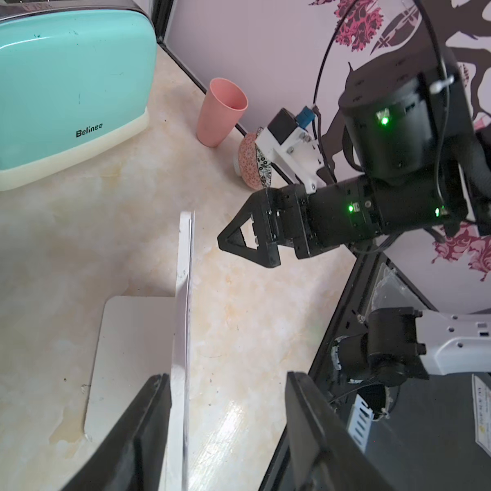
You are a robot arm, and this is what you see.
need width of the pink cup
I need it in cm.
About 7.2 cm
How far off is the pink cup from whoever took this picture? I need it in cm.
About 52.2 cm
